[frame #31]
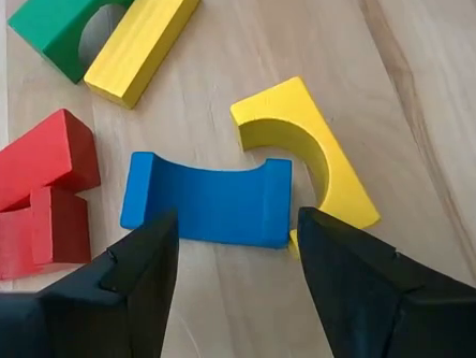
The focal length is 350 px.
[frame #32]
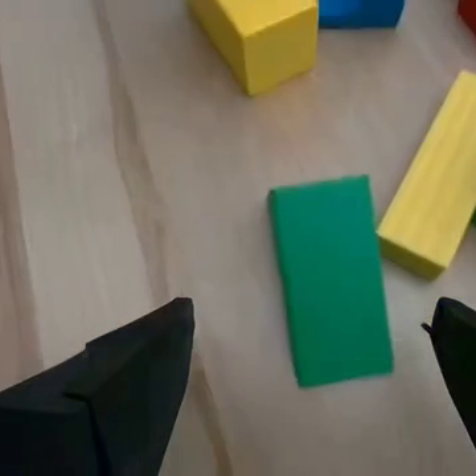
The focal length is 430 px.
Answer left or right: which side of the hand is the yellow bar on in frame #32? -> right
